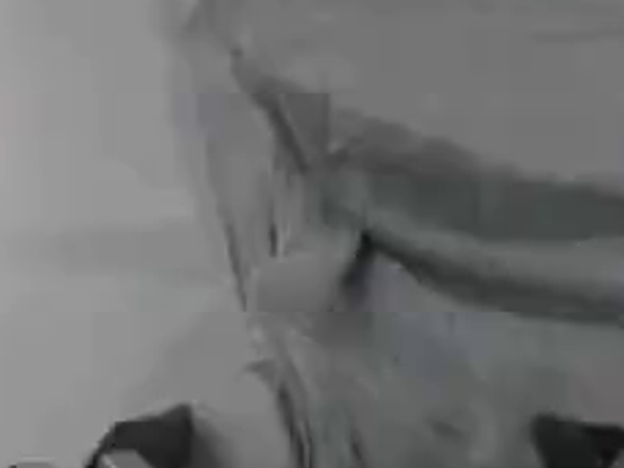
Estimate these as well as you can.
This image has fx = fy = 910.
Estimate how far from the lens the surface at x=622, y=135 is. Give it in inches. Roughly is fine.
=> 15 in.
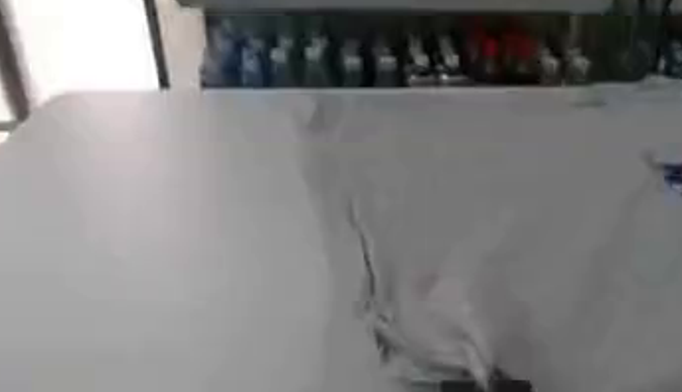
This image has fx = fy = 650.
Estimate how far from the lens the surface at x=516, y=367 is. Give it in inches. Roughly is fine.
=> 12 in.
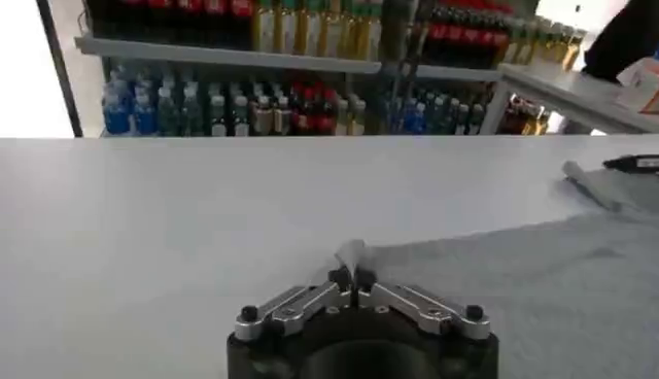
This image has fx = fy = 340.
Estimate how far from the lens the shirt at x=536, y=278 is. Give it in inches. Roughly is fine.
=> 10 in.
